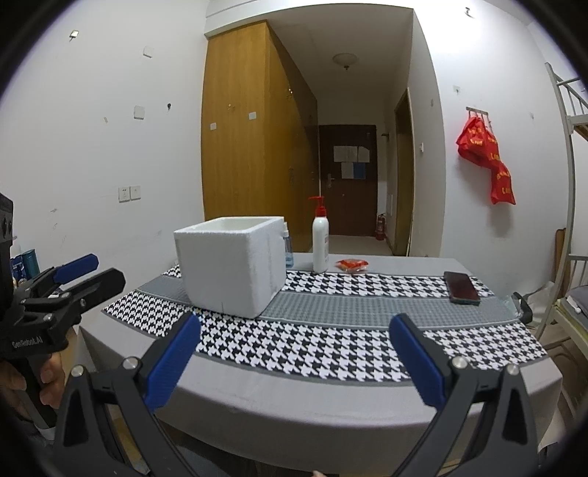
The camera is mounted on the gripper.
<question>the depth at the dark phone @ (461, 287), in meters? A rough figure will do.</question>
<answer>0.43 meters.</answer>
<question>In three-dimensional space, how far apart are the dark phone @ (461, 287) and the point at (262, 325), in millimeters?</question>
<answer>462 millimeters.</answer>
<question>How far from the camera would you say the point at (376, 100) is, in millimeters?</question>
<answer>3222 millimeters.</answer>
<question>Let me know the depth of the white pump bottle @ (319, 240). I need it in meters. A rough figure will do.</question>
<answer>0.57 meters.</answer>
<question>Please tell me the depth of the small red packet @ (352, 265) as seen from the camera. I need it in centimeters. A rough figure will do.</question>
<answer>58 centimeters.</answer>
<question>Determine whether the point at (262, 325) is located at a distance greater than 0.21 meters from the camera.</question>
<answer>Yes.</answer>
